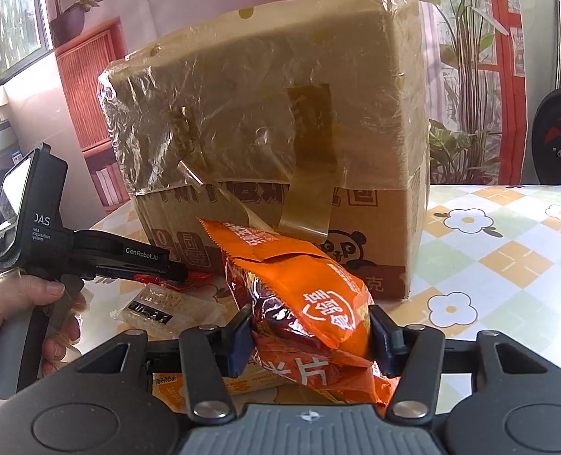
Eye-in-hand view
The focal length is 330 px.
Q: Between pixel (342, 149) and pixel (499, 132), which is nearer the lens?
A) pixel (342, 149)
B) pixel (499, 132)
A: A
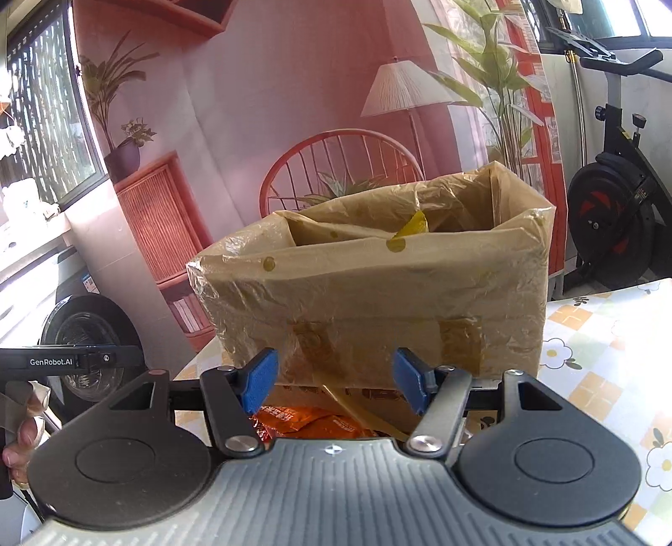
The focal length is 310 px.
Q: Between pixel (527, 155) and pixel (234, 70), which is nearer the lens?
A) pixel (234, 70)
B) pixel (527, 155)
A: A
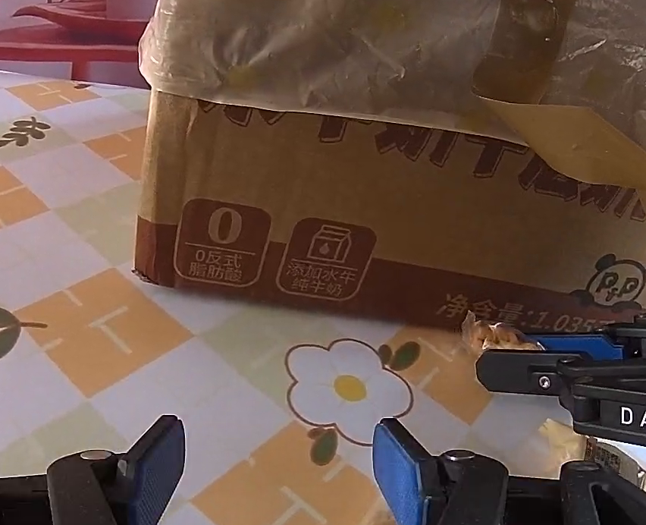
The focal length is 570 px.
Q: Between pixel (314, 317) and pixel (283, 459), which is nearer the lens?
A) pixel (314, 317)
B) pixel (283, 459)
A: B
